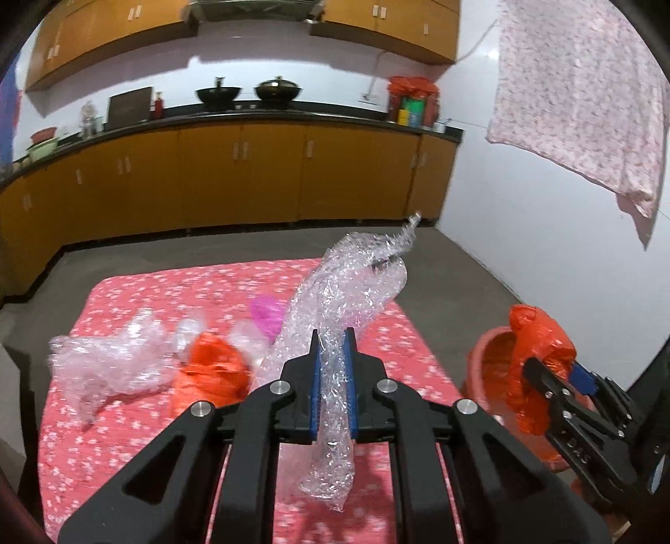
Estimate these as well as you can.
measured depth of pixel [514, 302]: 1.273 m
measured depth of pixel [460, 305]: 1.218 m
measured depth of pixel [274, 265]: 0.455 m
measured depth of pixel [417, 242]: 1.749 m
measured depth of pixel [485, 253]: 1.561 m
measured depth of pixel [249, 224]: 1.644 m
